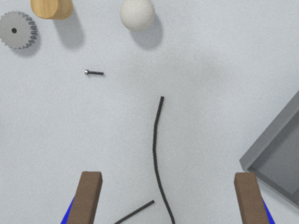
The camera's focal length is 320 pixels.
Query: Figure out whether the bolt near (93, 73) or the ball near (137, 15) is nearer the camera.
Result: the ball
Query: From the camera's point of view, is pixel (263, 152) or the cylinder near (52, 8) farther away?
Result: pixel (263, 152)
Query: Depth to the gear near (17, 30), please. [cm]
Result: 42 cm
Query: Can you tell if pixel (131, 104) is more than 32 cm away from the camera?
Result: yep
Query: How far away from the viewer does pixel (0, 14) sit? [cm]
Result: 43 cm
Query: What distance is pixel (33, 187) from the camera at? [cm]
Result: 50 cm
